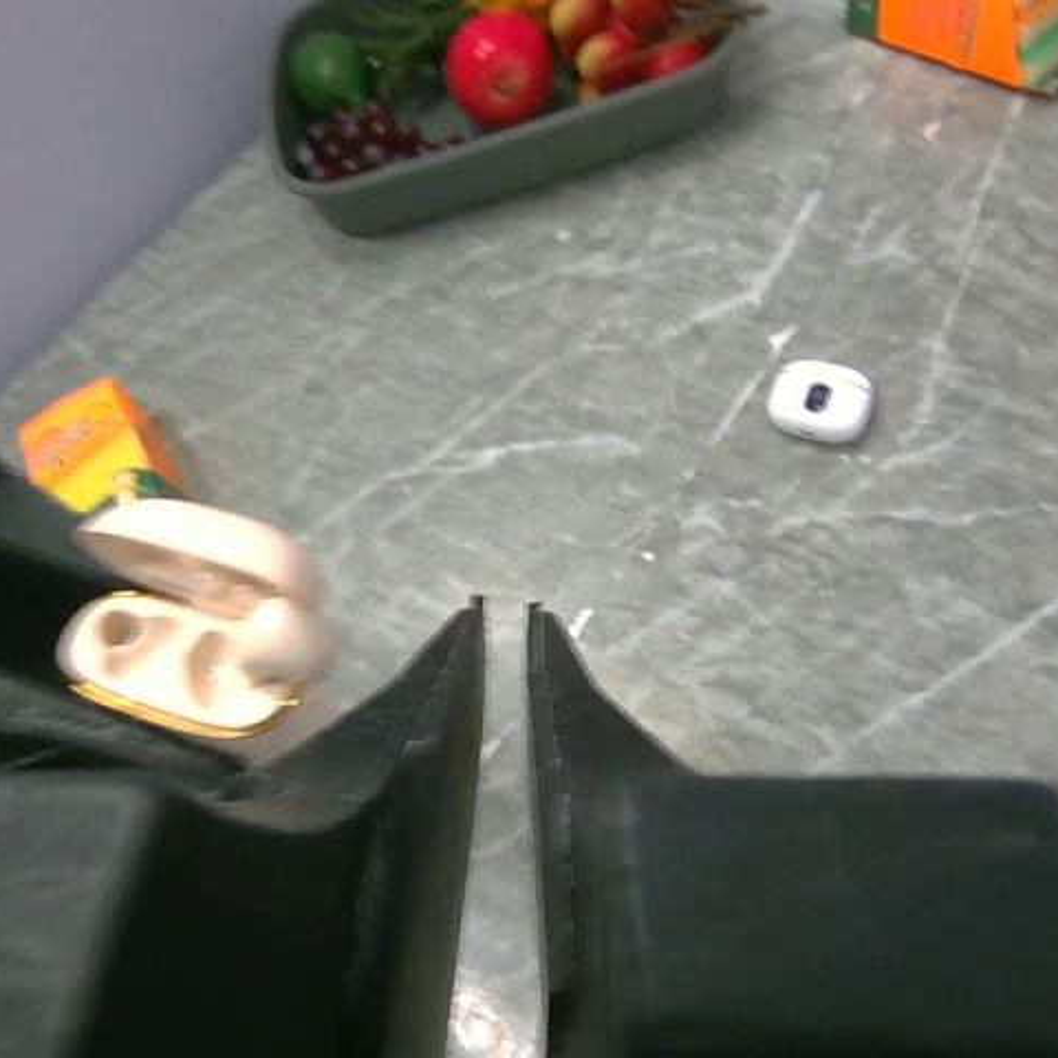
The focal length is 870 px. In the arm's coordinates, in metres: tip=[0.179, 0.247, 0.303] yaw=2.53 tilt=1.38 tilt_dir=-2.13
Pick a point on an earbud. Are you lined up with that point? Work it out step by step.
Earbud: pixel (281, 640)
Going straight down, the gripper lands at: (692, 860)
Offset right in the picture ≈ -0.041 m
Offset up in the picture ≈ 0.001 m
Picture right, in the arm's axes = (cos(yaw), sin(yaw)) = (cos(2.53), sin(2.53)) = (-0.819, 0.574)
Picture up, in the arm's axes = (-sin(yaw), cos(yaw)) = (-0.574, -0.819)
Move = offset right · picture right + offset up · picture up = -0.041 · (-0.819, 0.574) + 0.001 · (-0.574, -0.819) = (0.033, -0.024) m
Goal = tip + move = (0.179, 0.247) + (0.033, -0.024) = (0.212, 0.223) m
Length of the move = √(0.033² + (-0.024)²) = 0.041 m
Lined up (within 0.02 m)? 0.041 ≥ 0.02, so no
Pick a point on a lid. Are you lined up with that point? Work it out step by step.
Lid: pixel (206, 556)
Going straight down, the gripper lands at: (692, 860)
Offset right in the picture ≈ -0.055 m
Offset up in the picture ≈ 0.016 m
Picture right, in the arm's axes = (cos(yaw), sin(yaw)) = (cos(2.53), sin(2.53)) = (-0.819, 0.574)
Picture up, in the arm's axes = (-sin(yaw), cos(yaw)) = (-0.574, -0.819)
Move = offset right · picture right + offset up · picture up = -0.055 · (-0.819, 0.574) + 0.016 · (-0.574, -0.819) = (0.036, -0.045) m
Goal = tip + move = (0.179, 0.247) + (0.036, -0.045) = (0.215, 0.202) m
Length of the move = √(0.036² + (-0.045)²) = 0.058 m
Lined up (within 0.02 m)? 0.058 ≥ 0.02, so no
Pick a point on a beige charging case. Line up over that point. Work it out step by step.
Beige charging case: pixel (212, 651)
Going straight down, the gripper lands at: (692, 860)
Offset right in the picture ≈ -0.062 m
Offset up in the picture ≈ 0.005 m
Picture right, in the arm's axes = (cos(yaw), sin(yaw)) = (cos(2.53), sin(2.53)) = (-0.819, 0.574)
Picture up, in the arm's axes = (-sin(yaw), cos(yaw)) = (-0.574, -0.819)
Move = offset right · picture right + offset up · picture up = -0.062 · (-0.819, 0.574) + 0.005 · (-0.574, -0.819) = (0.048, -0.040) m
Goal = tip + move = (0.179, 0.247) + (0.048, -0.040) = (0.227, 0.207) m
Length of the move = √(0.048² + (-0.040)²) = 0.062 m
Lined up already (within 0.02 m)? 0.062 ≥ 0.02, so no
